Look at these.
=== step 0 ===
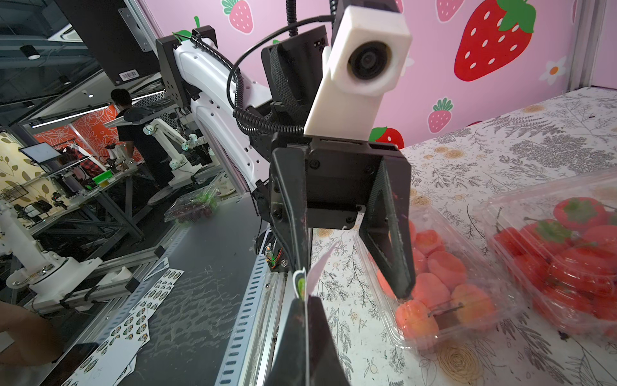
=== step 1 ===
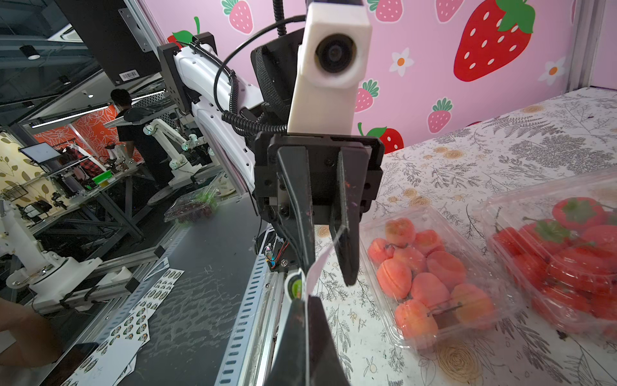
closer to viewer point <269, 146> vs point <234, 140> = Point <269, 146>.
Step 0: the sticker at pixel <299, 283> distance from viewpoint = 7.8 cm.
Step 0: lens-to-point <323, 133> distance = 16.2 cm.
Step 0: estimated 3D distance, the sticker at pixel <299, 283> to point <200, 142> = 132.1 cm.
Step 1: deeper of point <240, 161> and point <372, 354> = Point <240, 161>.
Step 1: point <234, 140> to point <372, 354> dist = 37.7 cm.
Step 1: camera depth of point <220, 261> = 54.6 cm.
